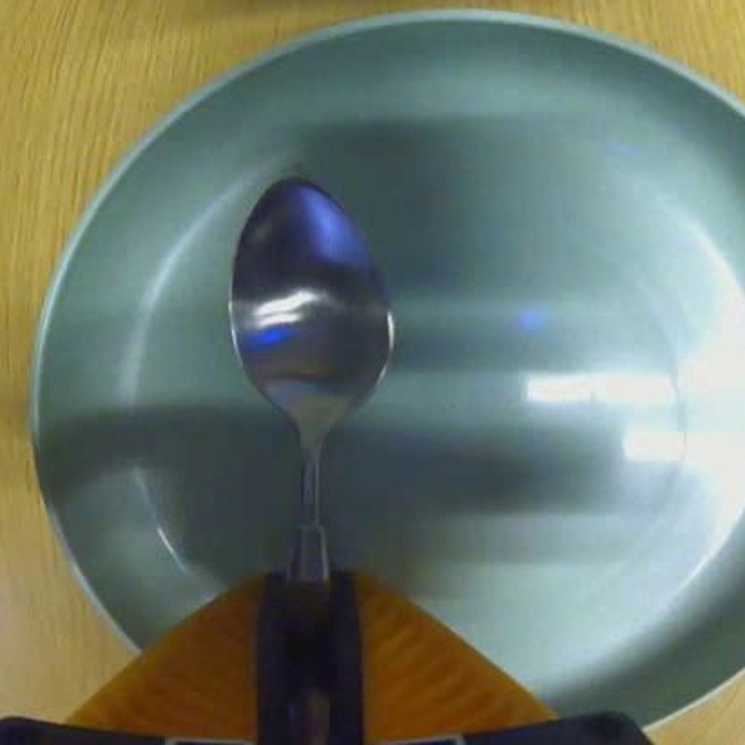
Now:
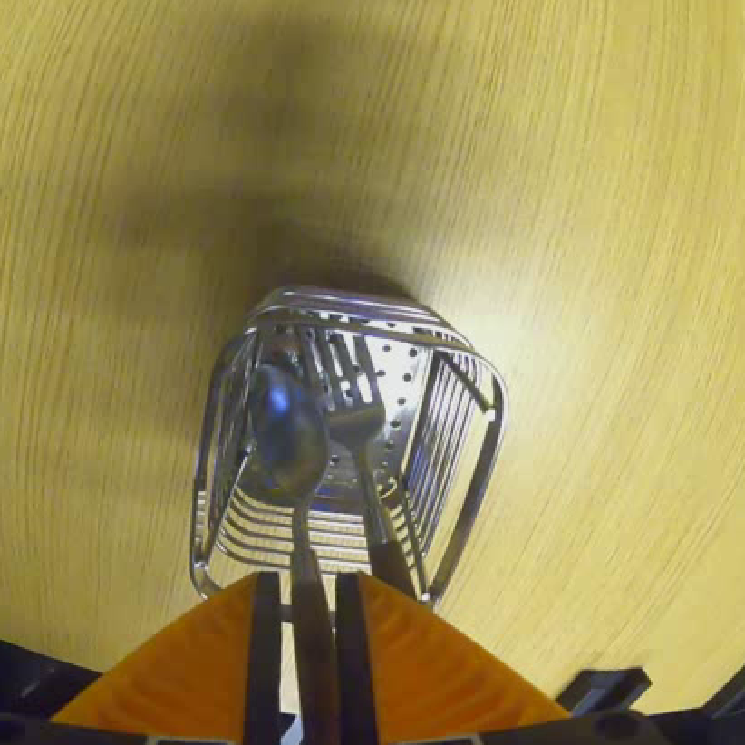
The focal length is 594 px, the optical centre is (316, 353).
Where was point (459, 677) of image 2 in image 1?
on the gripper
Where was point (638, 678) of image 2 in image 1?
out of view
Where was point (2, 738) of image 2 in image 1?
on the gripper
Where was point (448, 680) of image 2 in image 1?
on the gripper
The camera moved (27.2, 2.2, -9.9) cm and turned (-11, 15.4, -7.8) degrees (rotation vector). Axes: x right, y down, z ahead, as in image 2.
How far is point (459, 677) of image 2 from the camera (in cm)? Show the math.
Match in image 1: it moves with the camera, so can't triangulate
Estimated depth ≈ 8.7 cm
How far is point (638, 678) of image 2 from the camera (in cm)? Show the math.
Match in image 1: out of view, so can't triangulate
Estimated depth ≈ 28.0 cm
